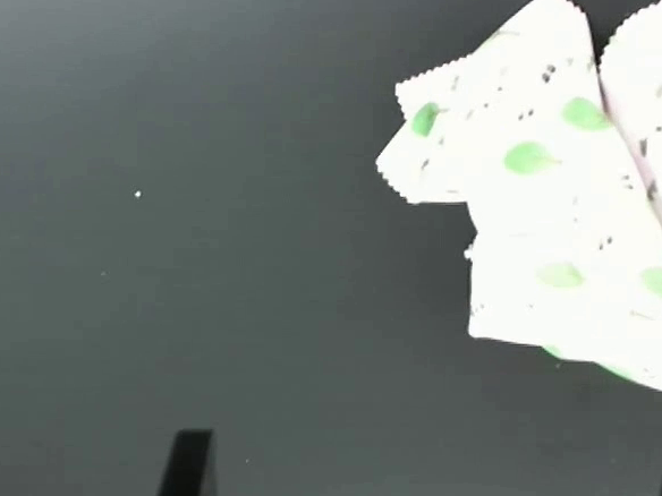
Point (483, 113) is 36 mm above the table.
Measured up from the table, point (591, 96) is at 21 mm.
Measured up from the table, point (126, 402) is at 0 mm.
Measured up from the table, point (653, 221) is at 52 mm.
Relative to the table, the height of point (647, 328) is 71 mm.
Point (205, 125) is 0 mm above the table.
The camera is 334 mm above the table.
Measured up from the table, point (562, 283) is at 56 mm.
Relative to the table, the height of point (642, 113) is 16 mm.
